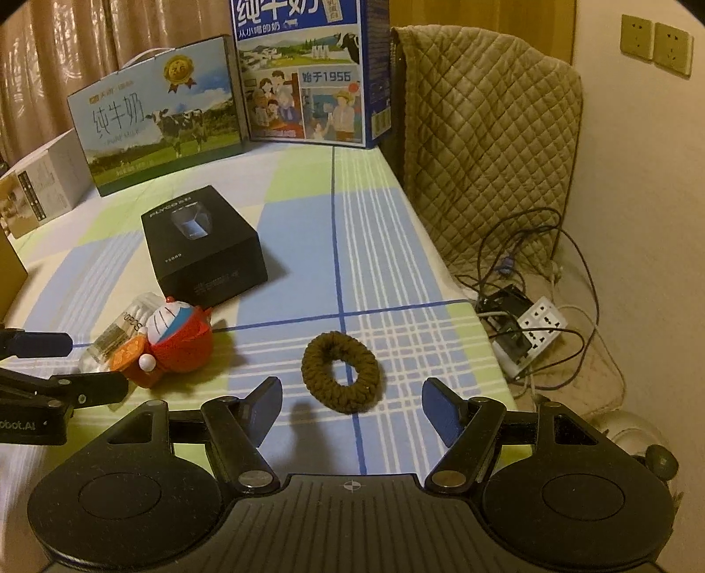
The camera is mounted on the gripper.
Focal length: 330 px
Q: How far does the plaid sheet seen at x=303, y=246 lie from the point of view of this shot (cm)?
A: 28.0 cm
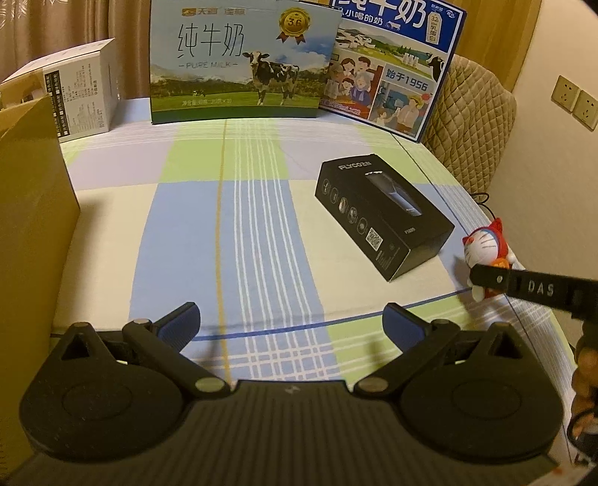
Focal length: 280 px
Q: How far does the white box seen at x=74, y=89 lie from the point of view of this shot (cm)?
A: 25.6 cm
